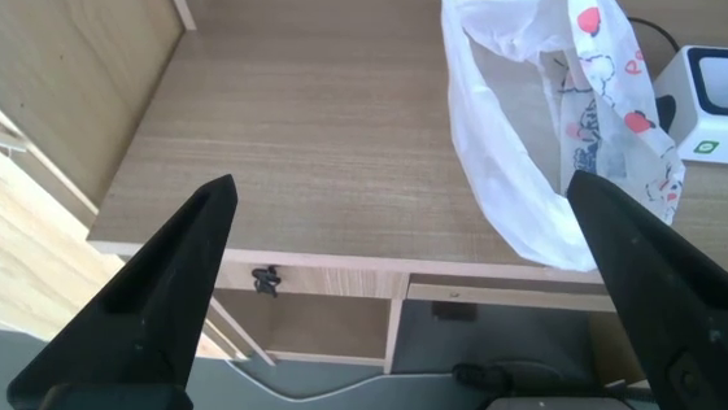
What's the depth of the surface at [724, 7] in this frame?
The camera is 0.625 m from the surface at [724, 7].
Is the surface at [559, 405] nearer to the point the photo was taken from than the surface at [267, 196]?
No.
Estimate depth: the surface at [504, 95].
I'd say 0.513 m.
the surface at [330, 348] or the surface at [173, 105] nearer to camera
It looks like the surface at [173, 105] is nearer.
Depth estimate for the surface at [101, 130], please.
0.450 m.
